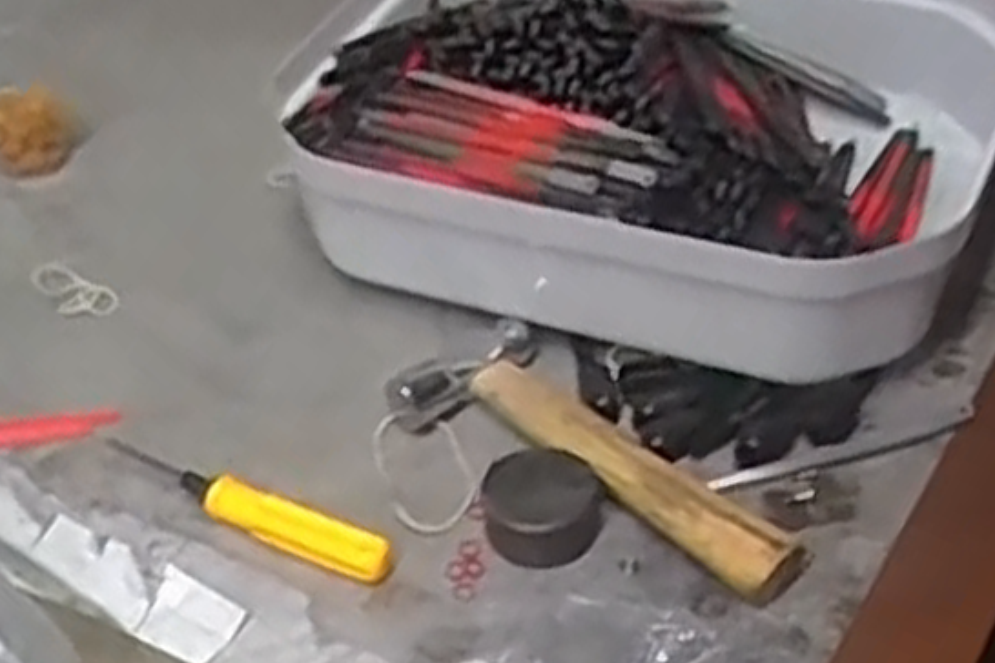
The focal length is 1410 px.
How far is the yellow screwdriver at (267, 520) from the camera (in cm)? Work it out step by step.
Opposite edges: (109, 443), (392, 558)
Physical span across the line of sight ~ 10.5 cm
Span in the image = sqrt((392 - 109)**2 + (558 - 443)**2) = 305 px
Depth = focal length * physical span / span in the image = 1410 * 10.5 / 305 = 48.5 cm
